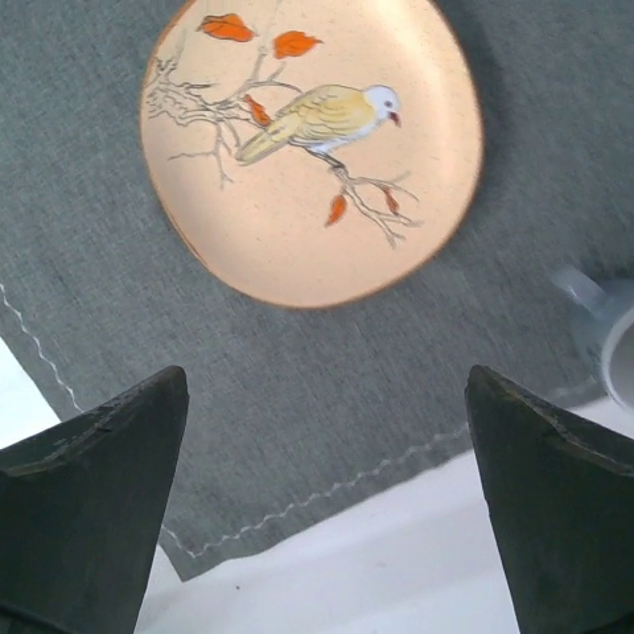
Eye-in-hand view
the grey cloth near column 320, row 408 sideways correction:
6 mm left
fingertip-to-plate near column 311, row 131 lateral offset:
10 mm left
